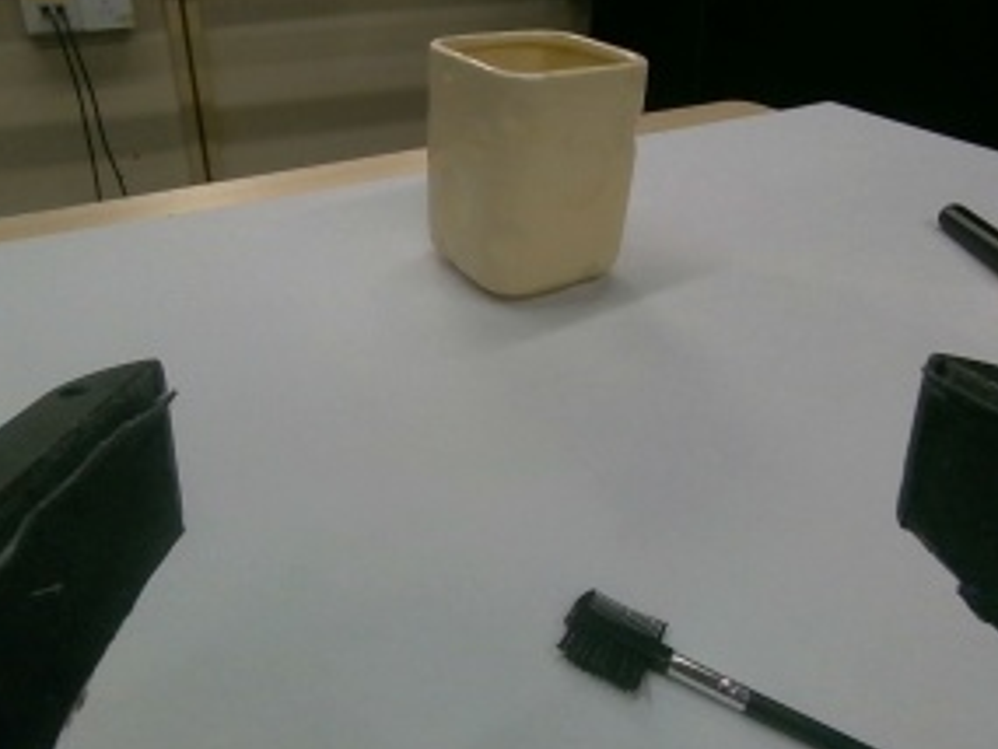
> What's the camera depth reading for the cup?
309 mm.
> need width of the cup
96 mm.
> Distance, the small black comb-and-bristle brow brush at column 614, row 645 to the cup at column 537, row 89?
212 mm.
